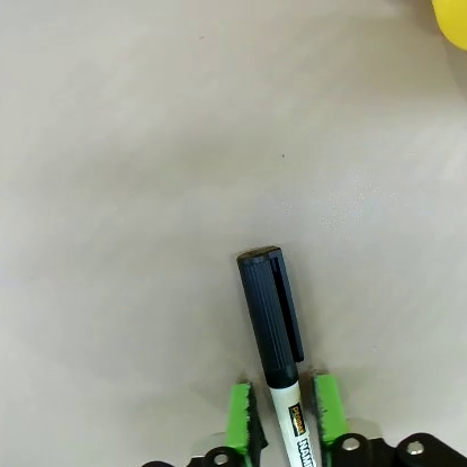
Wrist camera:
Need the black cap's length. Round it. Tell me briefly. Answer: 5 centimeters or so.
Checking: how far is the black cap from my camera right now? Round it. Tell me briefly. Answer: 14 centimeters from the camera.
